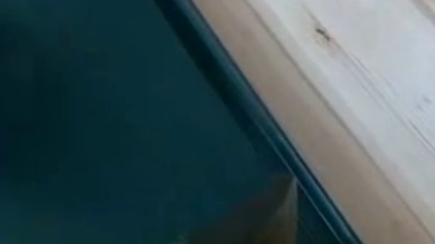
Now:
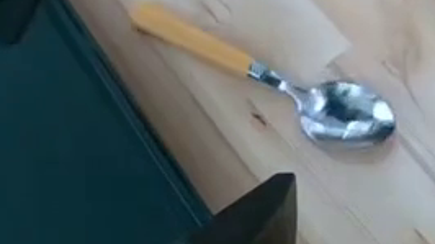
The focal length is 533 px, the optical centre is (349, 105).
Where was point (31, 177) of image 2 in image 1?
[96, 86]
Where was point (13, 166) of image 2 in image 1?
[78, 75]
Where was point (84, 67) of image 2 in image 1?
out of view
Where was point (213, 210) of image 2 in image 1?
[275, 122]
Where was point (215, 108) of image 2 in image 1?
[277, 22]
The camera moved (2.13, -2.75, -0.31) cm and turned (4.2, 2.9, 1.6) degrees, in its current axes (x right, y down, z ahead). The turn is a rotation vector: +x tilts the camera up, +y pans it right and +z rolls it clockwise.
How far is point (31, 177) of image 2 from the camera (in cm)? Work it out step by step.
Same point in image 1: (96, 86)
Lens distortion: small
Without the rotation = (96, 86) rotated by (-4.2, -2.9, -1.6) degrees = (62, 133)
Shift in y = 133 − 177 = -44 px
Pixels from centre = 133 − 105 = 28 px
Depth = (focal length × move down − pixels from centre × move ahead) / shift = (533 × (-2.75) − 28 × (-0.31)) / (-44) = (-1465.75 − (-8.68)) / (-44) = -1457.07 / (-44) = 33.1 cm
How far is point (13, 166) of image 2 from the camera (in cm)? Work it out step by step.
Same point in image 1: (78, 75)
Lens distortion: small
Without the rotation = (78, 75) rotated by (-4.2, -2.9, -1.6) degrees = (43, 122)
Shift in y = 122 − 166 = -44 px
Pixels from centre = 122 − 105 = 17 px
Depth = (focal length × move down − pixels from centre × move ahead) / shift = (533 × (-2.75) − 17 × (-0.31)) / (-44) = (-1465.75 − (-5.27)) / (-44) = -1460.48 / (-44) = 33.2 cm
